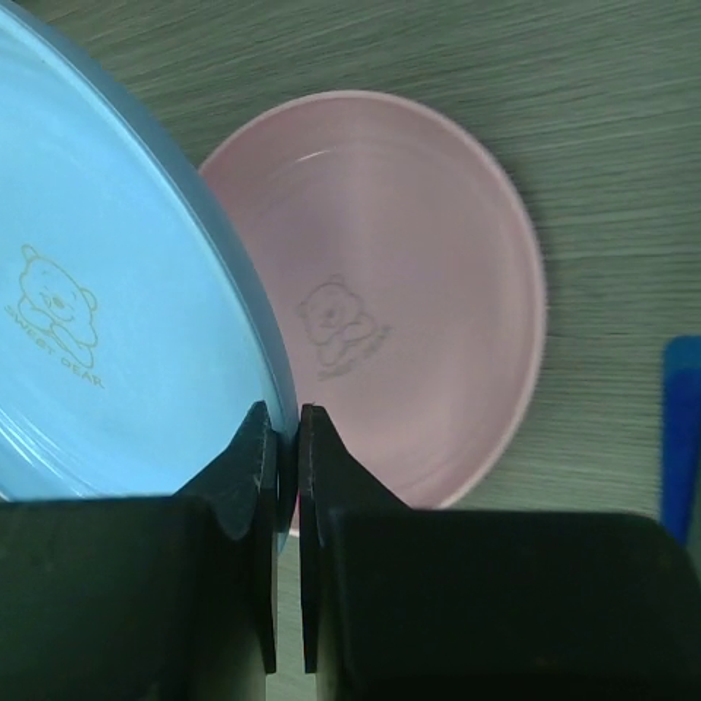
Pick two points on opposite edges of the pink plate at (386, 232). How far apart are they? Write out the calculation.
Physical size ≈ 17.6 cm
Opposite edges: (322, 94), (484, 473)
Size in pixels = √((484 - 322)² + (473 - 94)²) = 412 px
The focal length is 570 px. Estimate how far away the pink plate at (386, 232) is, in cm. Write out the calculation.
Distance = focal length × physical size / size in pixels = 570 × 17.6 / 412 = 24.3 cm
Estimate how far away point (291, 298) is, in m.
0.29
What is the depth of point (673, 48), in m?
0.21
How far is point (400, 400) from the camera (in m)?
0.26
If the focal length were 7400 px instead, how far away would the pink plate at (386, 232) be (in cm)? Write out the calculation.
Distance = focal length × physical size / size in pixels = 7400 × 17.6 / 412 = 316.1 cm
